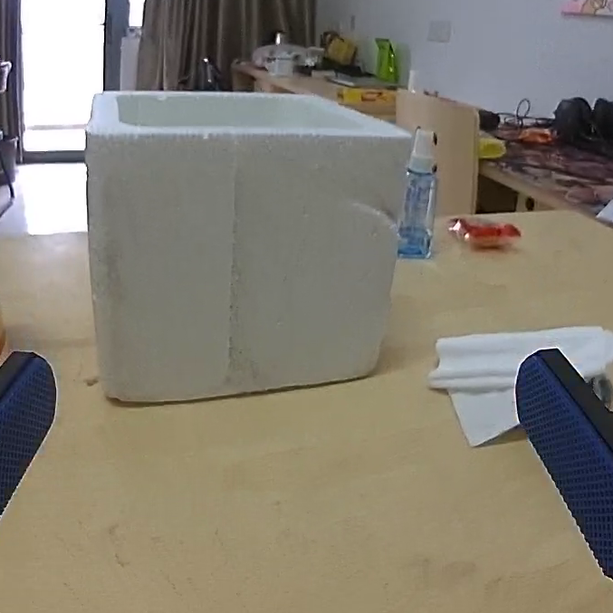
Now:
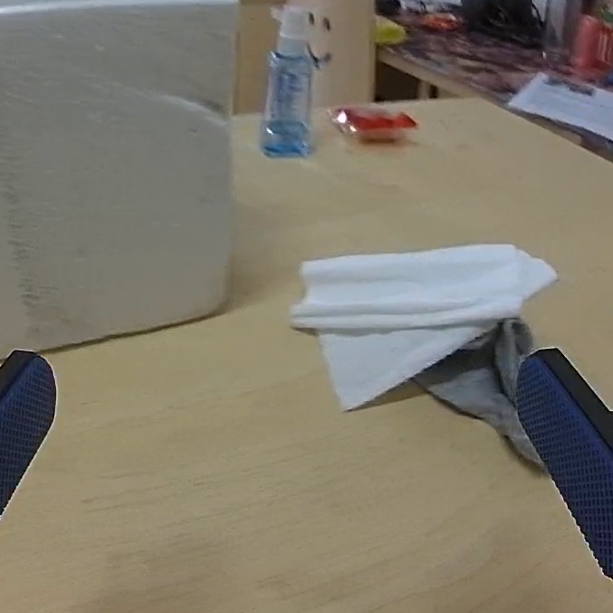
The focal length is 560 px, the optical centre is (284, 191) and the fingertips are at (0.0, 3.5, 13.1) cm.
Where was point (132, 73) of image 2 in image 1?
[332, 188]
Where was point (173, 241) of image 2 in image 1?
[346, 315]
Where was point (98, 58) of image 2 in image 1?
[314, 173]
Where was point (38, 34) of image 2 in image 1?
[273, 151]
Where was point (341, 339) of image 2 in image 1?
[467, 396]
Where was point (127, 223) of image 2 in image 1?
[316, 299]
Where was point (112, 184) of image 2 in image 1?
[311, 268]
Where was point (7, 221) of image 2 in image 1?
[231, 290]
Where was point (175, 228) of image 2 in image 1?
[349, 305]
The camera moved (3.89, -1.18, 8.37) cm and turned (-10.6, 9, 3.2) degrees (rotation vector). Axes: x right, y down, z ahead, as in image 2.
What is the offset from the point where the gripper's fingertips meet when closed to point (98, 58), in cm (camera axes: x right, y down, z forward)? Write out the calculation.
Match in image 1: (314, 173)
Lens distortion: too large to triangulate
Estimated depth ≈ 20.1 cm
Right of the camera ≈ -7.1 cm
Down from the camera ≈ -5.1 cm
From the fingertips = (right, down, depth) - fingertips = (-7.1, -5.1, 20.1) - (0.0, 3.5, 13.1) = (-7.1, -8.6, 7.0) cm
Between the fingers? no
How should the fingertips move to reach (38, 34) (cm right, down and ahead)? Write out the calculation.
Match in image 1: (273, 151)
Lens distortion: too large to triangulate
Estimated depth ≈ 18.5 cm
Right of the camera ≈ -9.0 cm
Down from the camera ≈ -5.8 cm
From the fingertips = (right, down, depth) - fingertips = (-9.0, -5.8, 18.5) - (0.0, 3.5, 13.1) = (-9.0, -9.3, 5.4) cm
Between the fingers? no
